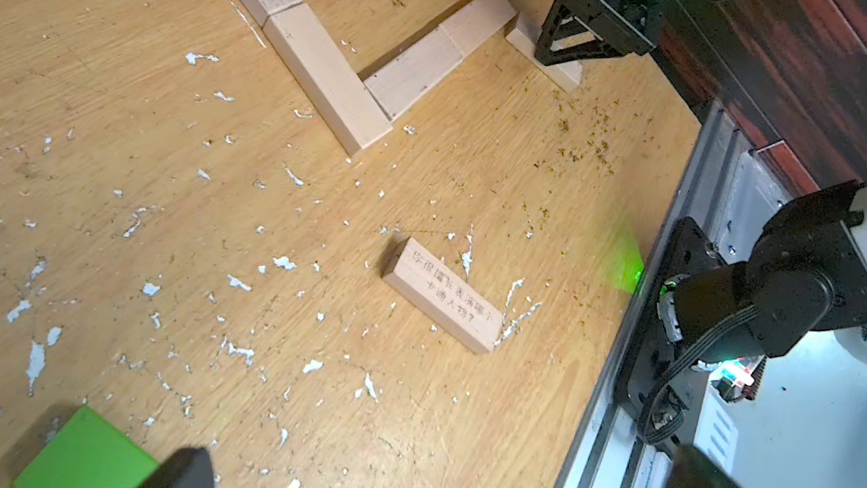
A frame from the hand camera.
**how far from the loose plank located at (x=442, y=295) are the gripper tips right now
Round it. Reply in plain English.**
Estimated at 8 in.

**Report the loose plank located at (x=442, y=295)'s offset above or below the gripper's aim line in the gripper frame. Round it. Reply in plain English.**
You'd move 4 in down.

